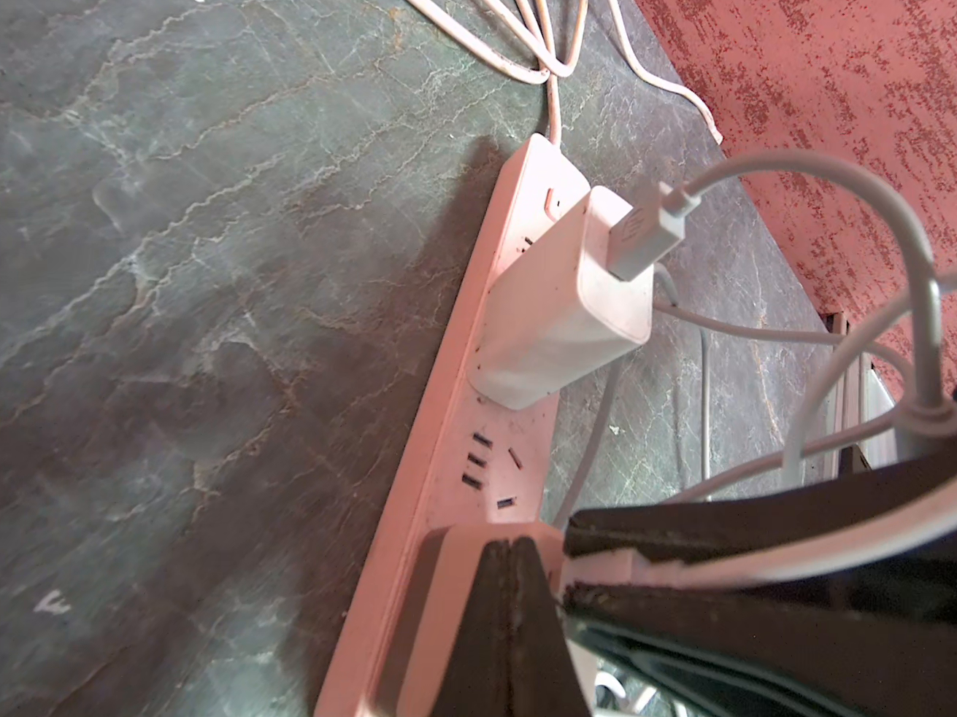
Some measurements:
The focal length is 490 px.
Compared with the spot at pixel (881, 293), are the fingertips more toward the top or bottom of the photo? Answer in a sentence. The fingertips are closer to the bottom edge than the spot at pixel (881, 293).
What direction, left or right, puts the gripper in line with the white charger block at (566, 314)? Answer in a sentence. The lateral correction needed for the white charger block at (566, 314) is to the right.
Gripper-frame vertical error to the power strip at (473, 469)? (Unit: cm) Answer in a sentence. For the arm to point straight at the power strip at (473, 469), its up/down shift in the tool frame is 2.8 cm down.
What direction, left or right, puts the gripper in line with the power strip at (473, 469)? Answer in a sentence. The lateral correction needed for the power strip at (473, 469) is to the left.
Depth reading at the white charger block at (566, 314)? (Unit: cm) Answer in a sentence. The white charger block at (566, 314) is at a depth of 12.6 cm.
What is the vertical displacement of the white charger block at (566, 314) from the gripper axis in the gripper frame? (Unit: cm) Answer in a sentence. The vertical component of the white charger block at (566, 314)'s offset from the gripper axis, in the wrist image, is 2.5 cm up.
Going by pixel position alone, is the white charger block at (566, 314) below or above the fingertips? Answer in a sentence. The white charger block at (566, 314) appears above the fingertips in the photo.
